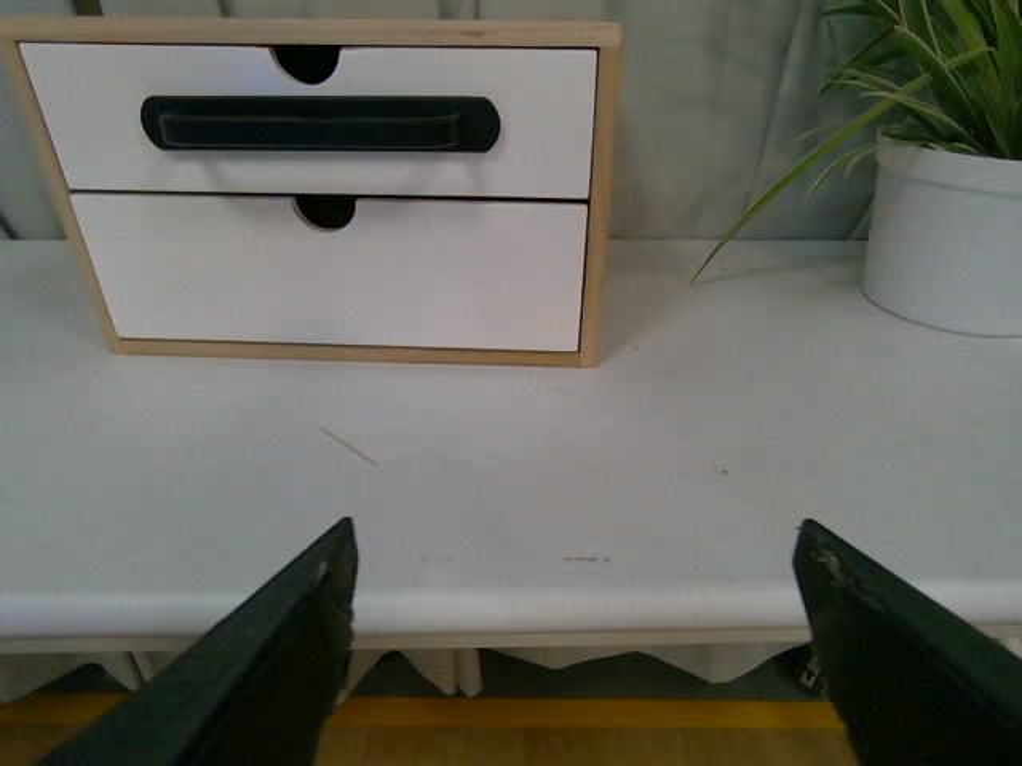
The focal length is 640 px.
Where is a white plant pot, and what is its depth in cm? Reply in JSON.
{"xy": [946, 232], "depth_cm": 45.7}
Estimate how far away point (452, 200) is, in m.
0.380
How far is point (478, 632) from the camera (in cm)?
27.2
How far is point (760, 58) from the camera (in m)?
0.574
